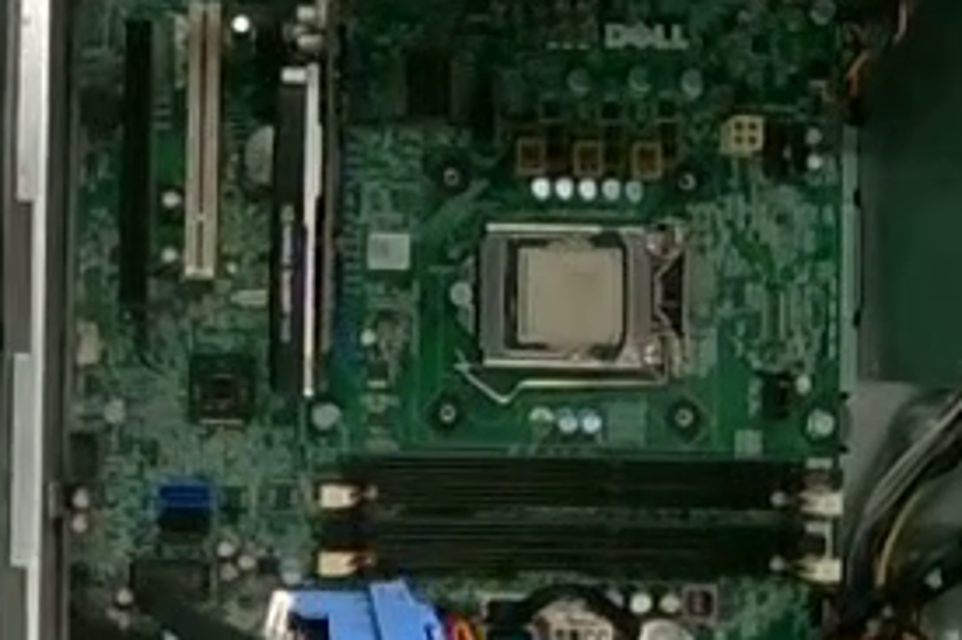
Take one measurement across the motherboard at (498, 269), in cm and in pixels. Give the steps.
Physical size ~ 24.6 cm
Opposite edges: (73, 251), (849, 285)
Apparent size = sqrt((849 - 73)**2 + (285 - 251)**2) = 777 px
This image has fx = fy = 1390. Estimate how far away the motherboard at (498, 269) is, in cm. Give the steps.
Depth = focal length * physical size / apparent size = 1390 * 24.6 / 777 = 44.0 cm
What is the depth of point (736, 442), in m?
0.436
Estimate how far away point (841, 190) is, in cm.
43.8
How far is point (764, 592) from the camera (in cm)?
43.5
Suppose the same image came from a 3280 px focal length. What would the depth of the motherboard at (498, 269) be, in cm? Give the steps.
Depth = focal length * physical size / apparent size = 3280 * 24.6 / 777 = 103.8 cm
